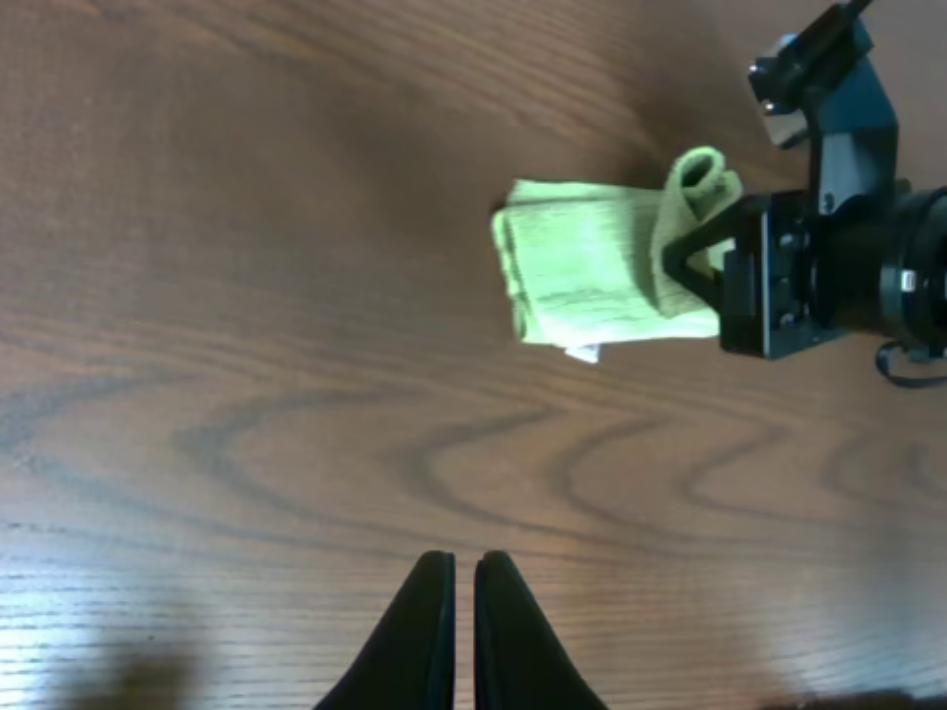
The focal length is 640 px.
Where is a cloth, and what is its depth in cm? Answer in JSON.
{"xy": [581, 233], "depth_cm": 41.4}
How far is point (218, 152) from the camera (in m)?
0.345
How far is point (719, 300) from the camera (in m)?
0.320
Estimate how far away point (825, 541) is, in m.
0.478
